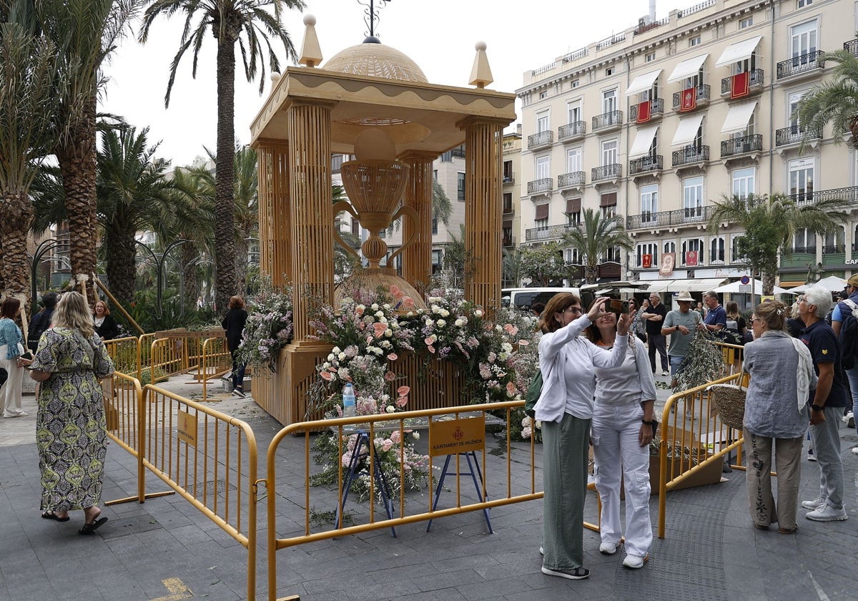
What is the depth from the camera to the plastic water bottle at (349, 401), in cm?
657.8
